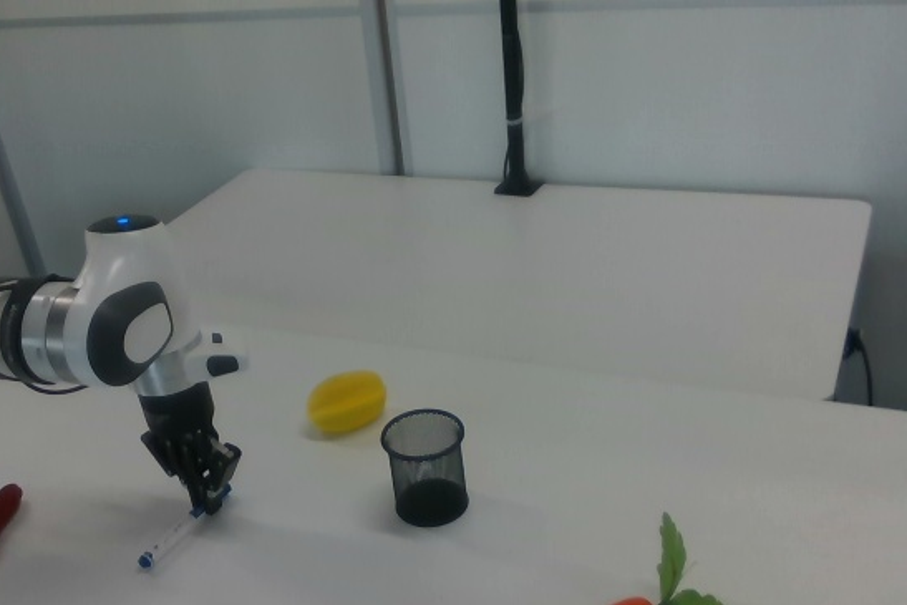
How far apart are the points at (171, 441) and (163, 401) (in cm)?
7.5
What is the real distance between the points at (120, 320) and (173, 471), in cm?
28.4
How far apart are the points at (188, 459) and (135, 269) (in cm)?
24.7
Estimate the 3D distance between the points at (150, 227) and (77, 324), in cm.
12.5
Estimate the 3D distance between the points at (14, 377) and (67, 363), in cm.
8.6
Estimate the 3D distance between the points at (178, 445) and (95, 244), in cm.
26.0
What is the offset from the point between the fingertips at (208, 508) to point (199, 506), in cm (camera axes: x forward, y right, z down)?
-0.2, -0.9, -0.2
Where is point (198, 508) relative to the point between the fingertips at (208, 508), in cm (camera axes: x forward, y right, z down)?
-0.4, -1.1, 0.0
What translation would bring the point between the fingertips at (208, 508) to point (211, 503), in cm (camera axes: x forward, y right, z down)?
-2.3, 0.8, -0.8
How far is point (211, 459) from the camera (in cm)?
112.6
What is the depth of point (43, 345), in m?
0.913
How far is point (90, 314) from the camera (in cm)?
89.8
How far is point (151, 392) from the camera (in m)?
1.029
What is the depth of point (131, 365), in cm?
92.7
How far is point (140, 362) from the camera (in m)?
0.934
